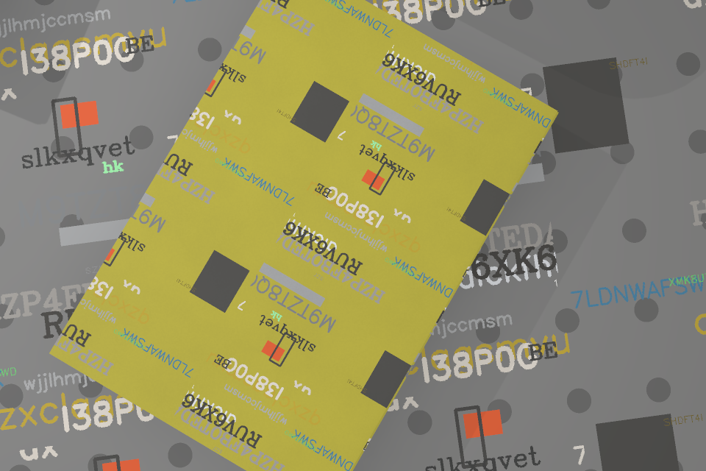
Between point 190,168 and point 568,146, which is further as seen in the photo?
point 568,146

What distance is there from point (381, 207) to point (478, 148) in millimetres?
50

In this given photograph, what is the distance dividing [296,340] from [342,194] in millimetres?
67

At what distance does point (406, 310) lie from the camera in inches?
9.12

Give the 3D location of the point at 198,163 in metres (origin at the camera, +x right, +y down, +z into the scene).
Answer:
(-0.068, -0.032, 0.234)

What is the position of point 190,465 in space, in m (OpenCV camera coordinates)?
(-0.076, 0.108, 0.250)

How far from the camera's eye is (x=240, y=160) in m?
0.23

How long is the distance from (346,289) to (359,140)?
0.07m

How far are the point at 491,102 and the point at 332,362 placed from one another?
0.13 meters

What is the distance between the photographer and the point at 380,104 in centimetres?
23.5

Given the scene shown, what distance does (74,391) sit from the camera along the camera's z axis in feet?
0.82

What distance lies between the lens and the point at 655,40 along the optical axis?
25.7 cm

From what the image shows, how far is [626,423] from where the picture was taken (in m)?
0.25

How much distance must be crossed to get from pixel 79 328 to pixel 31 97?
115 mm

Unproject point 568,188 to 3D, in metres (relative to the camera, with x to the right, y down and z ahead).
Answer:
(0.103, -0.023, 0.254)

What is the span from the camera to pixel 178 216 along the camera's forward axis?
233 millimetres

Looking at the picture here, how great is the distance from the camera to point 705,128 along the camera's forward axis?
0.837 feet

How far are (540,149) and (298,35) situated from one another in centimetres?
12.4

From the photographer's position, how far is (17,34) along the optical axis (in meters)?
0.26

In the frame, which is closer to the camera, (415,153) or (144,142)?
(415,153)
